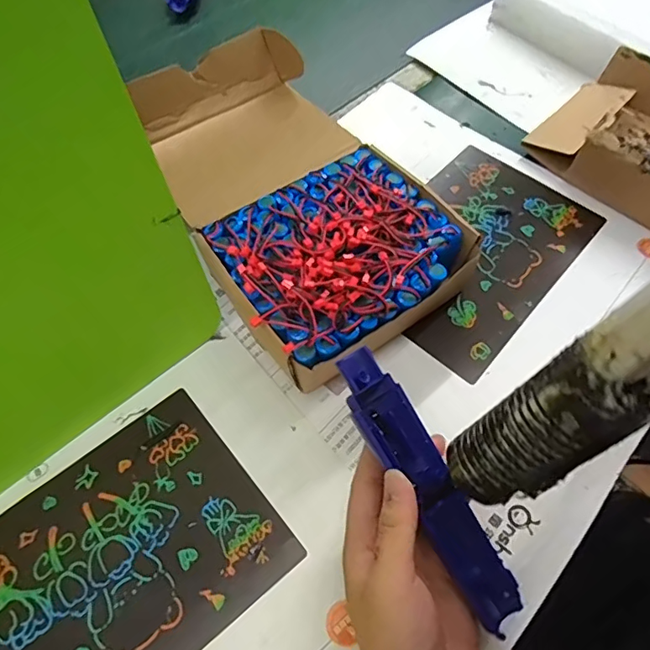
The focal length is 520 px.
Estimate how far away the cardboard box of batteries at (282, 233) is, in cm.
42.6
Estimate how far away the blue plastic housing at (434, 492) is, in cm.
29.6
